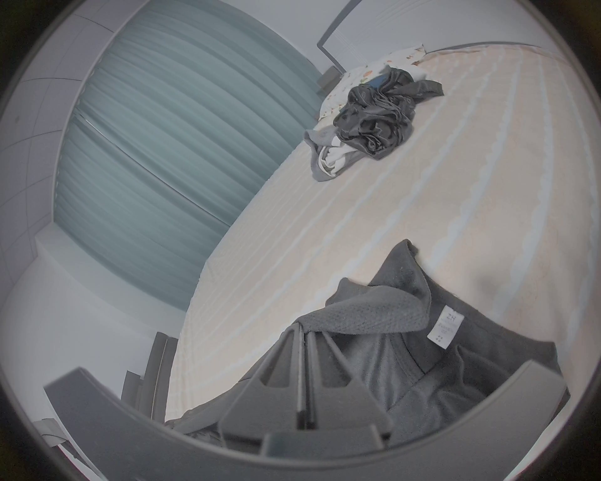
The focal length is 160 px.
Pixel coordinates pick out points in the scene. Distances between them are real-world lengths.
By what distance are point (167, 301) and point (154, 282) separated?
1.286 feet

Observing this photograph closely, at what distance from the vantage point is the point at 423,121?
231 millimetres

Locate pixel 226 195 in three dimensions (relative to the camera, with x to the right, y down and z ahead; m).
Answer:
(-0.709, -0.438, 1.443)

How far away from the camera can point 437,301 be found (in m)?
0.11

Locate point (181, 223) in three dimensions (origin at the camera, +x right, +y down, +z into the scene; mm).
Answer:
(-1219, -184, 1438)

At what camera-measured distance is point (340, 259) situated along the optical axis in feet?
0.76

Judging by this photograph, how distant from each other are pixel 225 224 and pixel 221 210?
15.8cm

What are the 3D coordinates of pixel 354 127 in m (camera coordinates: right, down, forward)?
(0.107, -0.222, 0.269)

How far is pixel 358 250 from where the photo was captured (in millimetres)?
214

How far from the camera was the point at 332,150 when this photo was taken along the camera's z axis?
1.147 feet

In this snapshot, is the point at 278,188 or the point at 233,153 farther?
the point at 233,153

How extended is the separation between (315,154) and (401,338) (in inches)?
16.56

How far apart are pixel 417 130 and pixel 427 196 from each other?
0.610 feet

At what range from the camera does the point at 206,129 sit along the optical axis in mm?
1102

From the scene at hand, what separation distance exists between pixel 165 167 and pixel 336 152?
5.319ft

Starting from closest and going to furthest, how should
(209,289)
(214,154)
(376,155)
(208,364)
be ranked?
(376,155)
(208,364)
(209,289)
(214,154)

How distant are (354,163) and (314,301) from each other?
1.041 ft

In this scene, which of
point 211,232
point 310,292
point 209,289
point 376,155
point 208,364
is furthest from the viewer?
point 211,232

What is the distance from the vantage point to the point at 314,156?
39.9 cm

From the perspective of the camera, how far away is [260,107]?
1.13 m

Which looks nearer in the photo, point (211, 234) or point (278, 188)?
point (278, 188)

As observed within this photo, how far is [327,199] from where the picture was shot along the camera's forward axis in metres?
0.35

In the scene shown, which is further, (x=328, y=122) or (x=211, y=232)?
(x=211, y=232)
